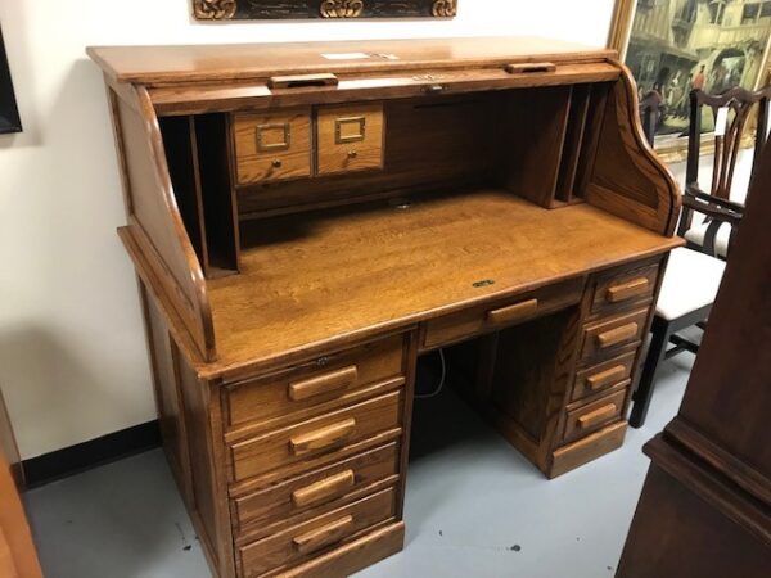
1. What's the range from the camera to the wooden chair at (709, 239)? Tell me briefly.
Maybe 9.9ft.
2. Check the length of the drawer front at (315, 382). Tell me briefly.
close to 1.2ft
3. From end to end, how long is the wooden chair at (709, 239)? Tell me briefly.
around 3.2ft
